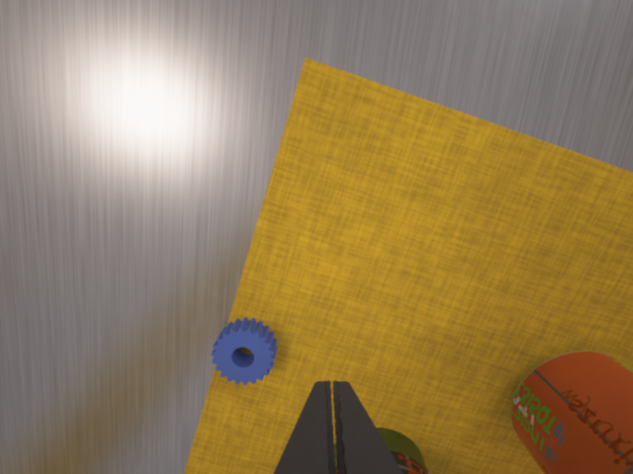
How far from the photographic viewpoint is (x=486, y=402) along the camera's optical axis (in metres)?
0.18

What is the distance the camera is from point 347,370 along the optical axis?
0.584 feet

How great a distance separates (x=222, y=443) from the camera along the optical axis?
0.19m

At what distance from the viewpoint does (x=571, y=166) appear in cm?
15.4

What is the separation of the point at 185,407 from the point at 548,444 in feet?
0.59

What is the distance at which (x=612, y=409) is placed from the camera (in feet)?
0.44

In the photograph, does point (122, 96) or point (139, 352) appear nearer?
point (122, 96)

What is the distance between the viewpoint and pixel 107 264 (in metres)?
0.17

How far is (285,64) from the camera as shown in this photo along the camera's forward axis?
149 mm

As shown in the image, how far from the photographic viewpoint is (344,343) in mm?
174

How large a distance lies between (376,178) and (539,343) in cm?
12.1

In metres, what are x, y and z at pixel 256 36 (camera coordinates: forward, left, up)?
(0.146, 0.026, 0.088)

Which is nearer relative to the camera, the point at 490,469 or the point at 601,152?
the point at 601,152

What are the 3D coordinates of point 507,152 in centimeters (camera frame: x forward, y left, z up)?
(15.3, -8.7, 3.9)

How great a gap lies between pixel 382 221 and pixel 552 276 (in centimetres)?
8.9

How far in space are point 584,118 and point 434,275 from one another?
0.10 m

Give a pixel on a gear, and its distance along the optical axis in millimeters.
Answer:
(240, 360), 169 millimeters
